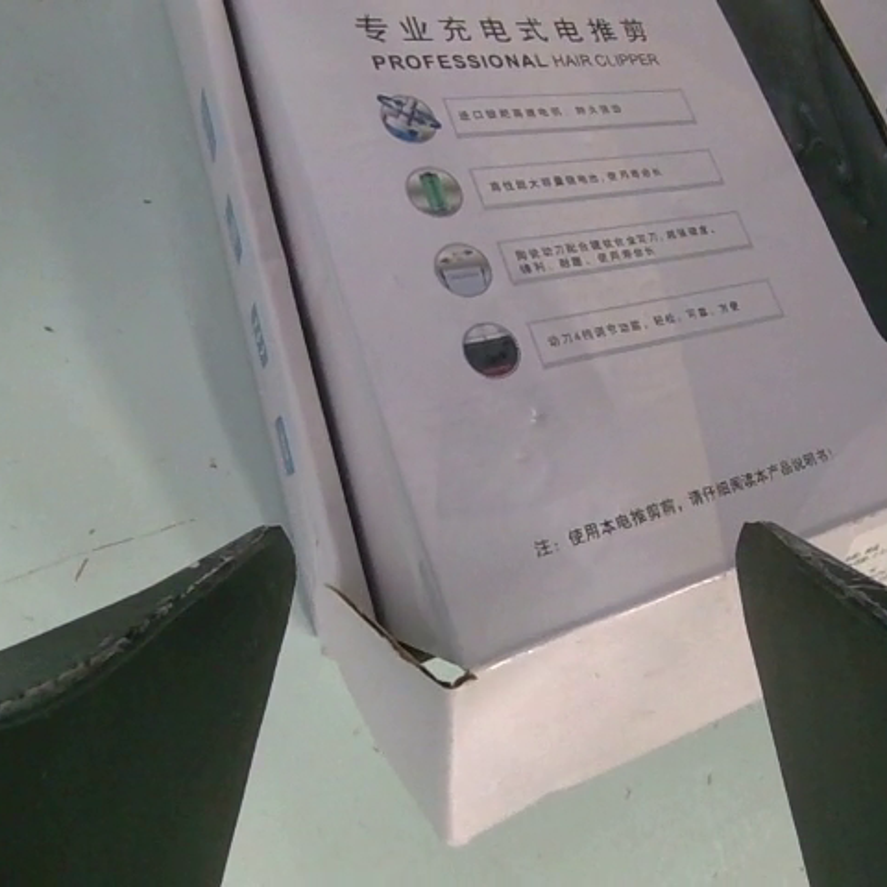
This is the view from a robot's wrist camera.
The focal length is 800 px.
The box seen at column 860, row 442 is positioned to the gripper's right.
The forward offset of the box from the gripper's fingertips along the gripper's axis is 4.4 centimeters.
